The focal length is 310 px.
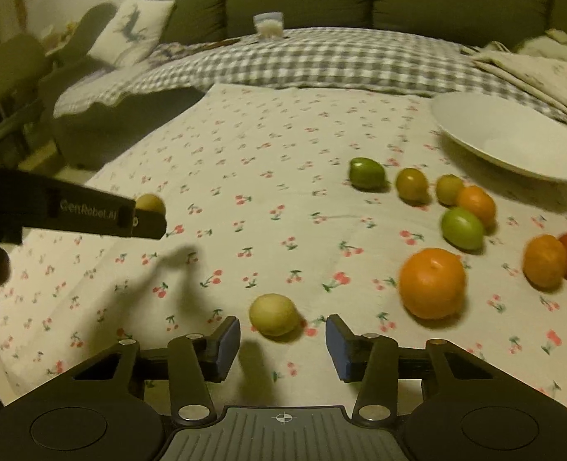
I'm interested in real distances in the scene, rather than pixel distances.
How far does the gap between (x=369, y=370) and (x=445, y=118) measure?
330mm

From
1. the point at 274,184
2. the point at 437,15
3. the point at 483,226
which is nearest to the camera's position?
the point at 483,226

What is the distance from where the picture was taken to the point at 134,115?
76.5cm

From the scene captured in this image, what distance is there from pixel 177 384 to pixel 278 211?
20.6 cm

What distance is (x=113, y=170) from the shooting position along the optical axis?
15.62 inches

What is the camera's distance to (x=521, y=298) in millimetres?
158

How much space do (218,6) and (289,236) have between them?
1250 millimetres

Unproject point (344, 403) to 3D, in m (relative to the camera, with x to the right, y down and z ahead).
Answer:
(0.031, 0.087, 0.136)

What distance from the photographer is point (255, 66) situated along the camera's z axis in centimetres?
54.3

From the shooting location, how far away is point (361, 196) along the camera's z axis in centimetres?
26.0

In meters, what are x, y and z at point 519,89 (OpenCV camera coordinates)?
(0.389, -0.242, 0.360)

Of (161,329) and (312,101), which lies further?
(312,101)

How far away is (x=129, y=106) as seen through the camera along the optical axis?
757 millimetres

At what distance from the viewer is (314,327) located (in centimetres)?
17.5

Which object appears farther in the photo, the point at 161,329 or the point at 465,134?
the point at 465,134

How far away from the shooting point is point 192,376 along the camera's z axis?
69mm

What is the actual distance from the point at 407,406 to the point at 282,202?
0.194 metres
